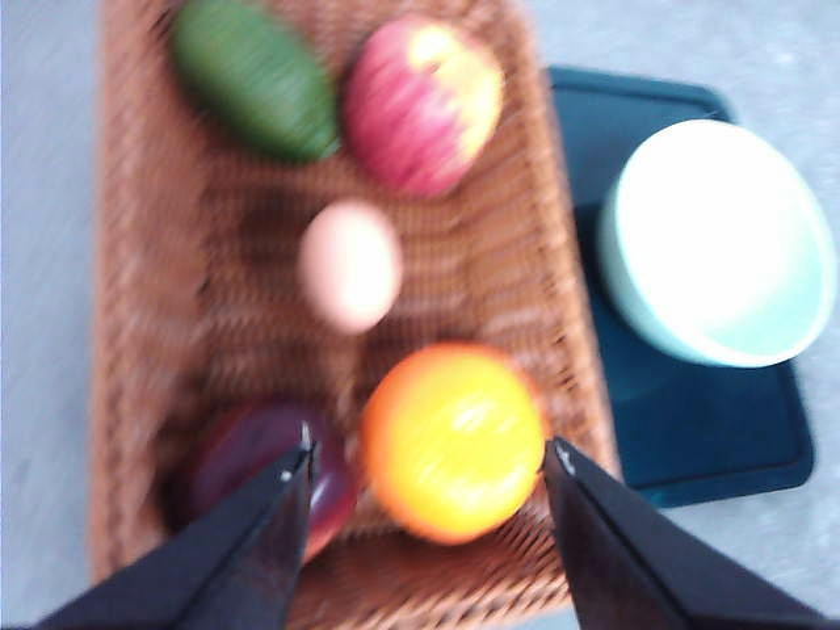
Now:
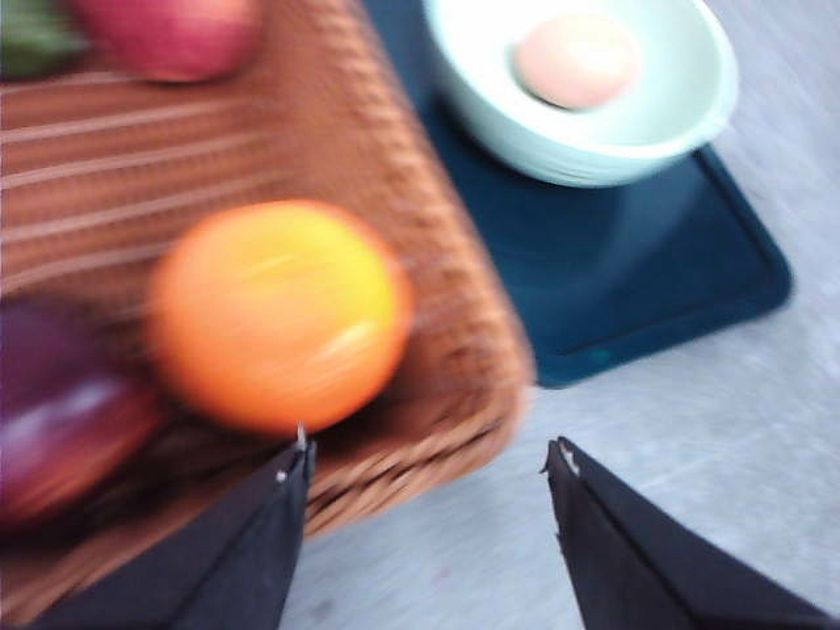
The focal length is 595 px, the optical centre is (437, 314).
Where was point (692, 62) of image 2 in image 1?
[793, 269]
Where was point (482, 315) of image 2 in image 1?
hidden
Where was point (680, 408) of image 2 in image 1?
hidden
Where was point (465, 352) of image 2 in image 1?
hidden
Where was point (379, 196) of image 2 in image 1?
[533, 345]
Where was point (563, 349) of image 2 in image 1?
[626, 481]
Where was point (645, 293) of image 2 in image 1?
[699, 446]
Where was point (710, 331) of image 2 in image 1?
[741, 492]
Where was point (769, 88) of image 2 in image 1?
out of view
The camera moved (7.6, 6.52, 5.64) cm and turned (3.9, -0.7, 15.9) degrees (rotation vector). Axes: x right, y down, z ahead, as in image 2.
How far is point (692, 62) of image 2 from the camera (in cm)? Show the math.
Same point in image 1: (793, 269)
Lens distortion: small
Without the rotation = (793, 269) rotated by (-3.9, 0.7, -15.9) degrees = (779, 212)
Disparity in y = 212 - 62 = 150 px
Pixels from centre = 212 - 314 = -102 px
Depth = (focal length × move down - pixels from centre × move ahead) / disparity = (595 × 6.52 - (-102) × 5.64) / 150 = (3879.4 - (-575.28)) / 150 = 4454.68 / 150 = 29.7 cm
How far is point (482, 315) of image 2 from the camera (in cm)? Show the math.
Same point in image 1: hidden, so can't triangulate
Estimated depth ≈ 19.4 cm
